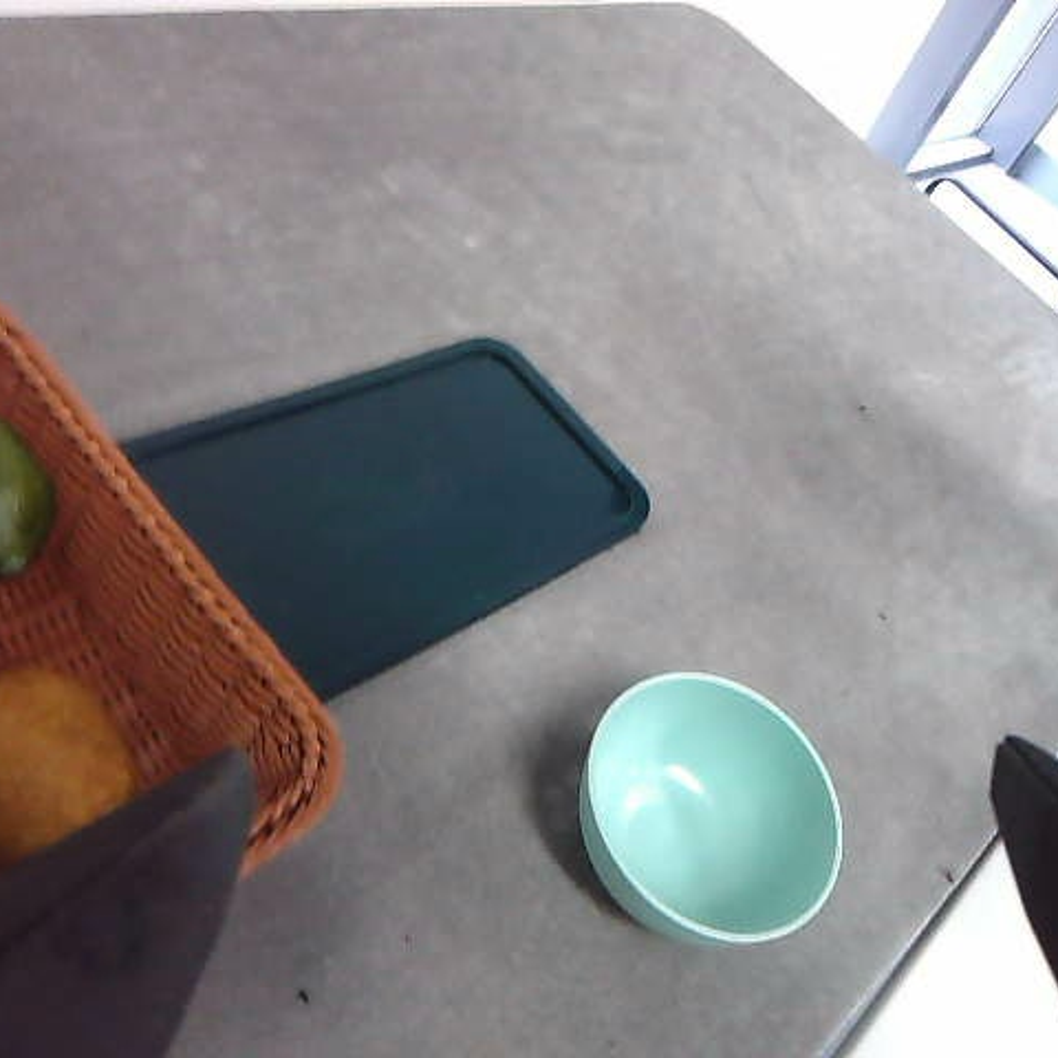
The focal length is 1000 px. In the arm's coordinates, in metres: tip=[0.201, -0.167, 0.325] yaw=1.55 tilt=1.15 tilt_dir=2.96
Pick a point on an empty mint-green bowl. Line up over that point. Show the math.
Empty mint-green bowl: at (708, 807)
Where the gripper would land: below the picture
Offset right in the picture ~ 0.143 m
Offset up in the picture ~ 0.167 m
Picture right, in the arm's axes = (cos(yaw), sin(yaw)) = (cos(1.55), sin(1.55)) = (0.021, 1.000)
Picture up, in the arm's axes = (-sin(yaw), cos(yaw)) = (-1.000, 0.021)
Move = offset right * picture right + offset up * picture up = 0.143 * (0.021, 1.000) + 0.167 * (-1.000, 0.021) = (-0.164, 0.147) m
Target = tip + move = (0.201, -0.167) + (-0.164, 0.147) = (0.037, -0.020) m
Distance to move = sqrt((-0.164)**2 + 0.147**2) = 0.220 m
Already lined up (within 0.02 m)? 0.220 >= 0.02, so no
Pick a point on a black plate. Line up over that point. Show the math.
Black plate: at (380, 501)
Where the gripper would land: below the picture
Offset right in the picture ~ -0.036 m
Offset up in the picture ~ 0.306 m
Picture right, in the arm's axes = (cos(yaw), sin(yaw)) = (cos(1.55), sin(1.55)) = (0.021, 1.000)
Picture up, in the arm's axes = (-sin(yaw), cos(yaw)) = (-1.000, 0.021)
Move = offset right * picture right + offset up * picture up = -0.036 * (0.021, 1.000) + 0.306 * (-1.000, 0.021) = (-0.307, -0.030) m
Target = tip + move = (0.201, -0.167) + (-0.307, -0.030) = (-0.106, -0.197) m
Distance to move = sqrt((-0.307)**2 + (-0.030)**2) = 0.308 m
Already lined up (within 0.02 m)? 0.308 >= 0.02, so no
